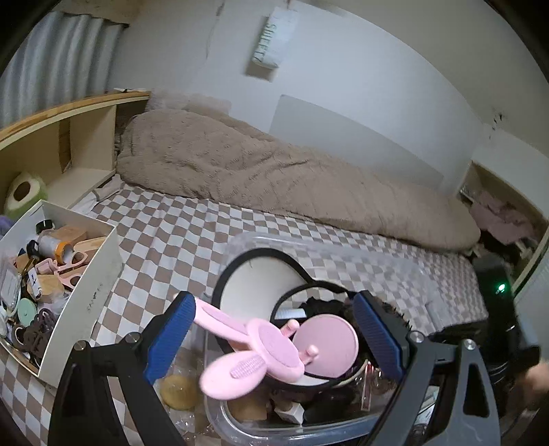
Operator: Is the distance from the camera to the spot at pixel (212,200) smaller than the distance from the camera to the spot at pixel (382,108)?
Robot: Yes
Operator: I'd like to know the distance between the spot at pixel (152,179) and the spot at pixel (451,170).
Robot: 174.0 cm
Operator: How far off is the spot at pixel (364,300) from the spot at pixel (212,200)?
Robot: 69.6 cm
Operator: Depth check: which is nearer the camera, the spot at pixel (451,170) or the spot at pixel (167,74)?
Robot: The spot at pixel (167,74)
Operator: Is the spot at pixel (364,300) farther from the camera than the spot at pixel (152,179), or is it the other way around?
Robot: The spot at pixel (152,179)
Operator: distance camera the spot at pixel (171,314)
Robot: 8.7 cm
Operator: How much is the distance from the spot at pixel (382,108) to the spot at pixel (171,314)?
Robot: 120.8 cm
